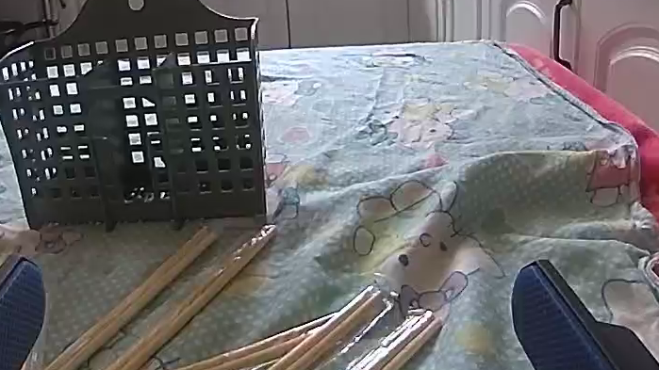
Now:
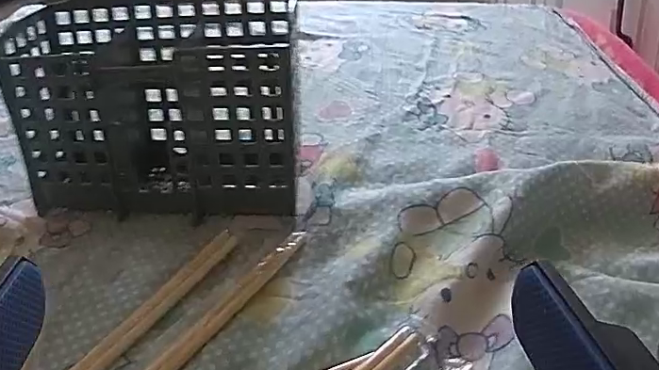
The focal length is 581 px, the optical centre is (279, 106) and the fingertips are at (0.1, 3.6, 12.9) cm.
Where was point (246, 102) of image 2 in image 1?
[218, 116]
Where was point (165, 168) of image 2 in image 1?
[146, 185]
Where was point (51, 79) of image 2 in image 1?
[43, 102]
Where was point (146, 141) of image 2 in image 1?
[128, 163]
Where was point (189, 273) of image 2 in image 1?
[174, 262]
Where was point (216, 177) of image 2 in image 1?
[193, 184]
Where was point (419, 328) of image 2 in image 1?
[382, 286]
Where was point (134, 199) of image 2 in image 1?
[120, 210]
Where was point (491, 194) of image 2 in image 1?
[439, 183]
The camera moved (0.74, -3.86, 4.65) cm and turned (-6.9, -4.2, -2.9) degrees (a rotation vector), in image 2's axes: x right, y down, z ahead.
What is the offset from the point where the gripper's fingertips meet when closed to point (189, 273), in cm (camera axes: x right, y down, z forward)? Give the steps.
Same point in image 1: (174, 262)
Lens distortion: small
Corrected for the turn = (174, 262) rotated by (6.9, 4.2, 2.9) degrees = (214, 184)
Shift in y = 184 - 273 = -89 px
Pixels from centre = 184 - 106 = 78 px
Depth = (focal length * move down - pixels from centre * move ahead) / shift = (581 * (-3.86) - 78 * 4.65) / (-89) = (-2242.66 - 362.7) / (-89) = -2605.36 / (-89) = 29.3 cm
Right of the camera ≈ -4.7 cm
Down from the camera ≈ 8.7 cm
From the fingertips = (right, down, depth) - fingertips = (-4.7, 8.7, 29.3) - (0.1, 3.6, 12.9) = (-4.8, 5.1, 16.4) cm
Between the fingers? no
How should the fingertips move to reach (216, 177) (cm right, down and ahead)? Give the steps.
Same point in image 1: (193, 184)
Lens distortion: small
Corrected for the turn = (193, 184) rotated by (6.9, 4.2, 2.9) degrees = (235, 110)
Shift in y = 110 - 177 = -67 px
Pixels from centre = 110 - 106 = 4 px
Depth = (focal length * move down - pixels from centre * move ahead) / shift = (581 * (-3.86) - 4 * 4.65) / (-67) = (-2242.66 - 18.6) / (-67) = -2261.26 / (-67) = 33.8 cm
Right of the camera = (x - centre x) * depth / focal length = (216 - 279) * 33.8 / 581 = -3.7 cm
Down from the camera = (y - centre y) * depth / focal length = (177 - 106) * 33.8 / 581 = 4.1 cm
From the fingertips = (right, down, depth) - fingertips = (-3.7, 4.1, 33.8) - (0.1, 3.6, 12.9) = (-3.8, 0.5, 20.9) cm
Between the fingers? no
